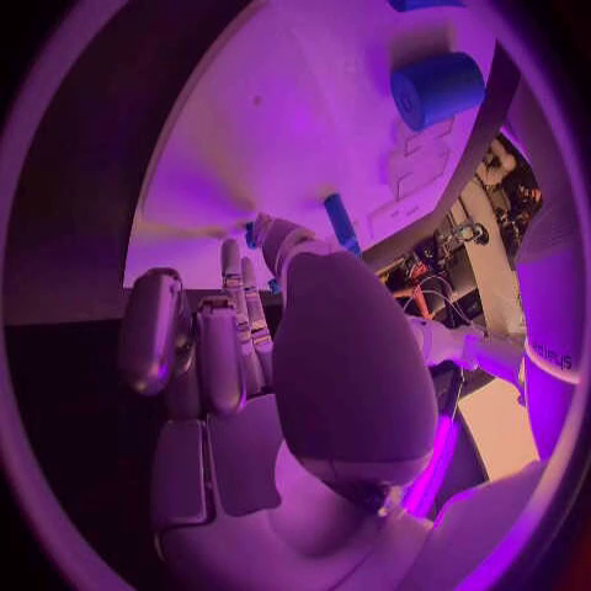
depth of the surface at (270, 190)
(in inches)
4.4 inches, roughly.
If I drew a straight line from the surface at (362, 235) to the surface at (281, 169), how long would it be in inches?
Looks like 7.9 inches.
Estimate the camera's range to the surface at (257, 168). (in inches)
It's 3.6 inches away.
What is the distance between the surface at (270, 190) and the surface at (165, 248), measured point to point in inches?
Looks like 3.7 inches.
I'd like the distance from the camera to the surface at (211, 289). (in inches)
I'd estimate 9.2 inches.
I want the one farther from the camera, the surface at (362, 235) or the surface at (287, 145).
Probably the surface at (362, 235).
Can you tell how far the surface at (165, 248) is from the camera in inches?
Roughly 4.4 inches.
